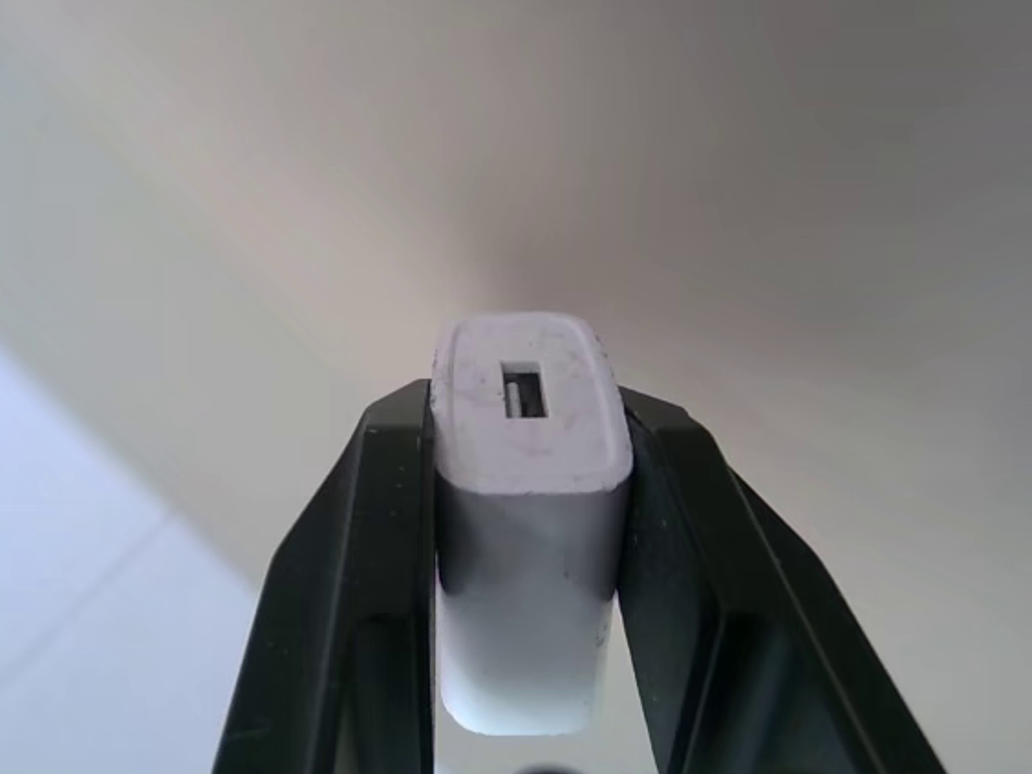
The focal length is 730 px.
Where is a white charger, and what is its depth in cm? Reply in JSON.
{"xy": [526, 515], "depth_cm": 7.3}
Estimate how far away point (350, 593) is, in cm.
6.0
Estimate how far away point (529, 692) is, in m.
0.092
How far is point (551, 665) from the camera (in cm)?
8.8
